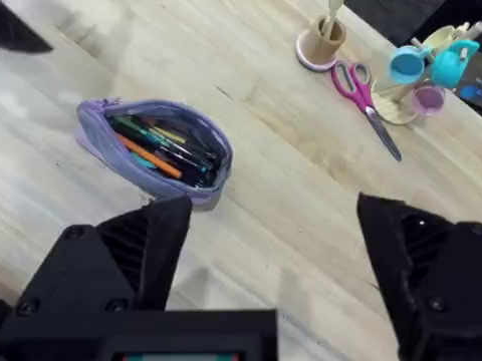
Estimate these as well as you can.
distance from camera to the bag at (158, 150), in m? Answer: 0.510
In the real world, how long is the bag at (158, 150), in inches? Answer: 8.3
